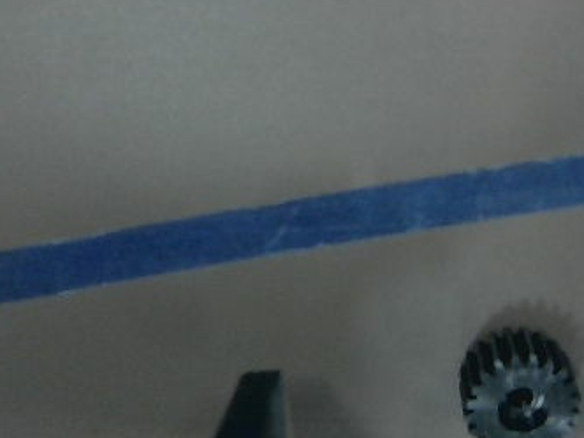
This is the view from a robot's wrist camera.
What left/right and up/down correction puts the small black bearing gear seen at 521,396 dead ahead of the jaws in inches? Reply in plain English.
Aiming the tool tip at the small black bearing gear seen at 521,396 without moving forward requires 0.4 in right and 0.1 in up.
